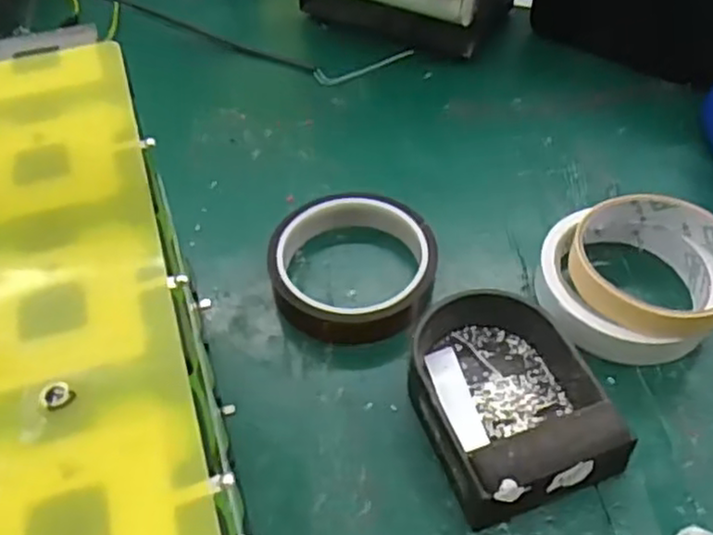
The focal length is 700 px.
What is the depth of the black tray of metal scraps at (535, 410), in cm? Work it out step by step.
Endpoints: (456, 293), (554, 499)
True size ≈ 10.7 cm
Size in pixels = sqrt((554 - 456)^2 + (499 - 293)^2) = 228 px
Distance = focal length * true size / size in pixels = 700 * 10.7 / 228 = 32.9 cm
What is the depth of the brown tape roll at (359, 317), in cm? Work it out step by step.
Endpoints: (266, 263), (437, 263)
True size ≈ 9.5 cm
Size in pixels = 437 - 266 = 171 px
Distance = focal length * true size / size in pixels = 700 * 9.5 / 171 = 38.9 cm
